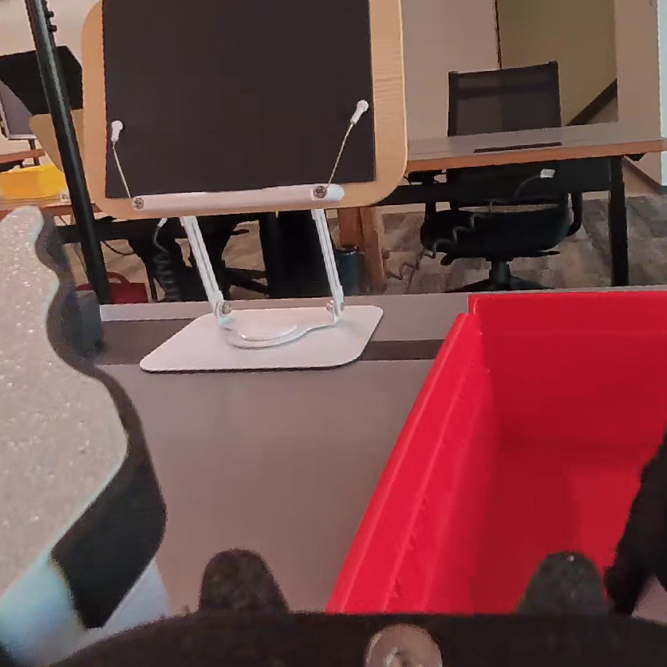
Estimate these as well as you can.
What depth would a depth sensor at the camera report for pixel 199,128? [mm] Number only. 623
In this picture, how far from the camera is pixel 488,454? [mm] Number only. 415
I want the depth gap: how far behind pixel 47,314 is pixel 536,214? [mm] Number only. 1978
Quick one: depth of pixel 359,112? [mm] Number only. 566
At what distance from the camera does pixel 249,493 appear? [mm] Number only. 448
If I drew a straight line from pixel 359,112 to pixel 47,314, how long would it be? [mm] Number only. 516
